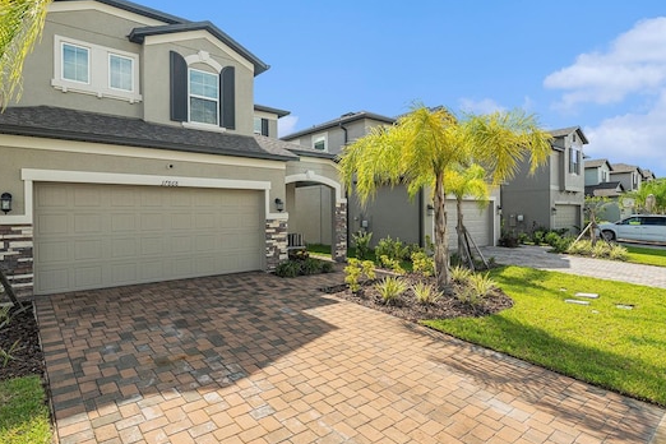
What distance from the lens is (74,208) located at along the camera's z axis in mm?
8152

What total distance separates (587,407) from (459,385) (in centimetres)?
133

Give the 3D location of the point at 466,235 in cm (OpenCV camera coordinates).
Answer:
(454, 46, 1268)

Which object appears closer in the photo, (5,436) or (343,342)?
(5,436)

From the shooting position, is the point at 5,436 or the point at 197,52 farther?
the point at 197,52

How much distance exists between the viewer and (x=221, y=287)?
903cm

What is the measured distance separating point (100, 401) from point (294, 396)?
211 centimetres

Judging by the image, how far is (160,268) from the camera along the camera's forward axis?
9.39 m

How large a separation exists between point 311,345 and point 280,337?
1.95 ft

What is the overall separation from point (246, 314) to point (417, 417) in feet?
13.5

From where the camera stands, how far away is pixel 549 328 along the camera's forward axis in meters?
6.74

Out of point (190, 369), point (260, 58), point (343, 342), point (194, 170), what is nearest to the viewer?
point (190, 369)

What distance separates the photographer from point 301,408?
3901 mm

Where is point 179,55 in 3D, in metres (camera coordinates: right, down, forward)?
(-4.47, -4.83, 10.48)

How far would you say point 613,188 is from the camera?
1286 inches

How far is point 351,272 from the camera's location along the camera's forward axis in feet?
30.0

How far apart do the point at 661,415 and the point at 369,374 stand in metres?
3.15

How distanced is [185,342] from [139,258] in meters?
4.45

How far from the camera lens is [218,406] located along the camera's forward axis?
3.89 metres

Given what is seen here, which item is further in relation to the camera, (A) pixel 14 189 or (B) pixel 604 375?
(A) pixel 14 189

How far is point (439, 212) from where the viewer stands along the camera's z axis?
8.65 m

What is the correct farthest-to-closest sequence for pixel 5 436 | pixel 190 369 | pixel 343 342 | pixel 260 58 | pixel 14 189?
pixel 260 58
pixel 14 189
pixel 343 342
pixel 190 369
pixel 5 436

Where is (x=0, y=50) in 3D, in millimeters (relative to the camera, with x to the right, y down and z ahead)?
(-4825, -2488, 5147)
